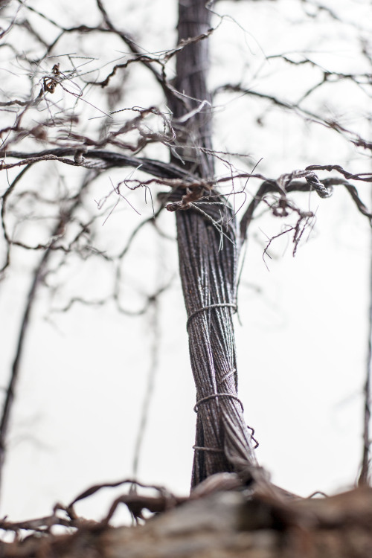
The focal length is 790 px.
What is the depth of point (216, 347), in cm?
32.1
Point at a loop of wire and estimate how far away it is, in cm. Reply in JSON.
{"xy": [208, 308], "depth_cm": 32.8}
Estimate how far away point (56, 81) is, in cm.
31.2
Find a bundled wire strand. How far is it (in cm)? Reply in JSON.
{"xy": [214, 341], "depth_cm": 32.2}
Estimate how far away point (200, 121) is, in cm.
39.7
